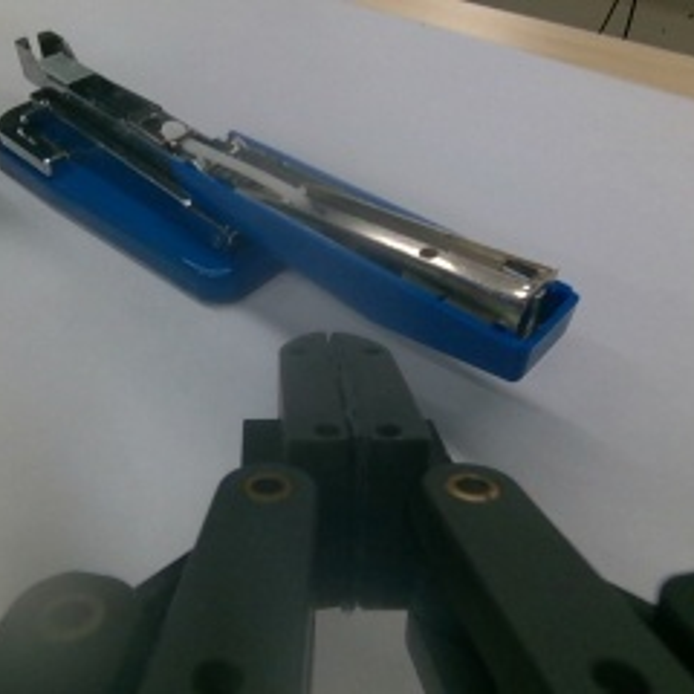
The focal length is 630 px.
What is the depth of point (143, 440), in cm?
15.4
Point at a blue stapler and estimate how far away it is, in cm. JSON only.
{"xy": [226, 212], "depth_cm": 17.7}
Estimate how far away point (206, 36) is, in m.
0.324
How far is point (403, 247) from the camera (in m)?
0.144
